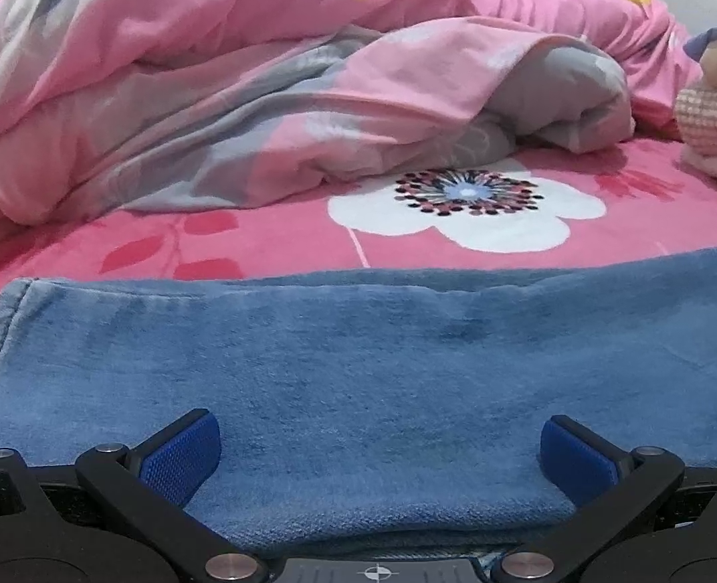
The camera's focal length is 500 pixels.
Prompt: So how far away from us is the folded jeans at (378, 372) in this picture, in inches? Answer in a sentence.
Response: It's 6.9 inches away.

Prompt: So how far away from us is the duvet at (164, 64) in this picture, in inches? Answer in a sentence.
Response: It's 15.1 inches away.

Prompt: So how far away from us is the surface at (689, 547) in this picture, in inches? Answer in a sentence.
Response: It's 2.1 inches away.

Prompt: So how far away from us is the surface at (318, 238) in this picture, in inches? Answer in a sentence.
Response: It's 14.1 inches away.

Prompt: So how far away from us is the surface at (200, 441) in this picture, in inches? Answer in a sentence.
Response: It's 5.0 inches away.

Prompt: So how far away from us is the surface at (231, 63) in this picture, in inches? Answer in a sentence.
Response: It's 16.2 inches away.

Prompt: How far does the camera sit from the surface at (261, 263), in inches? Tell me briefly.
Response: Somewhere near 12.9 inches.

Prompt: What's the z-distance of the surface at (680, 371) from the camera, in inches? Tell me briefly.
Response: Maybe 6.7 inches.

